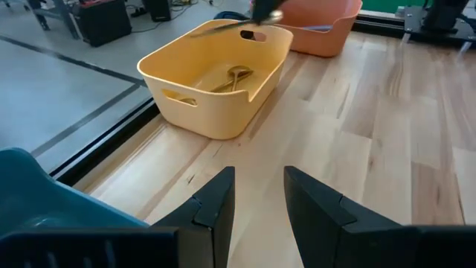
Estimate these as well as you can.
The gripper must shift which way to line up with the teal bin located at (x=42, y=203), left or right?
left
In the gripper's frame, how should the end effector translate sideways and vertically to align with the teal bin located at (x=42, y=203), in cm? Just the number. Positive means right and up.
(-18.4, -7.2)
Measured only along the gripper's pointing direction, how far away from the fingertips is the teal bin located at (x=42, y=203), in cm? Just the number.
8.0
